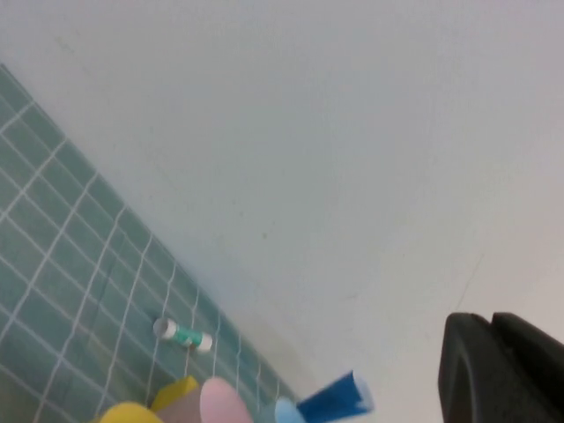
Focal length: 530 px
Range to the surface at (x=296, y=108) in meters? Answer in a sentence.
Its depth is about 0.569 m.
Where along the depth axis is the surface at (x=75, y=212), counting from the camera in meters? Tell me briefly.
About 0.511 m from the camera.
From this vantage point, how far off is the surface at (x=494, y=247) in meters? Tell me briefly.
About 0.674 m.
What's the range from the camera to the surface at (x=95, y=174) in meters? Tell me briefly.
Roughly 0.582 m from the viewpoint.
